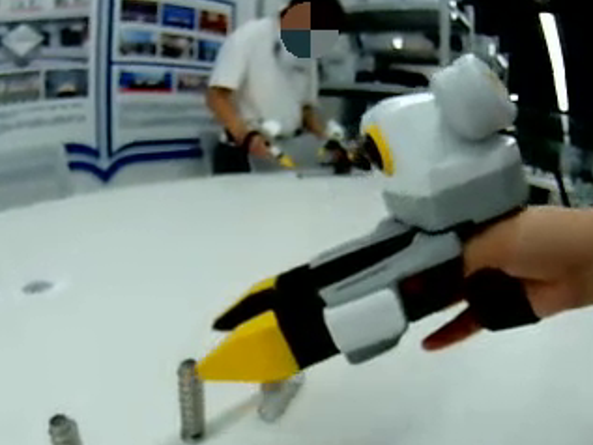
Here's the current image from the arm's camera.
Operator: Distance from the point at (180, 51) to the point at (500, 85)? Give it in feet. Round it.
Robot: 9
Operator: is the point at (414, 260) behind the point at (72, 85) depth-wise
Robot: no
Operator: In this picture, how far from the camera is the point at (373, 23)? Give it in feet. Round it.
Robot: 8
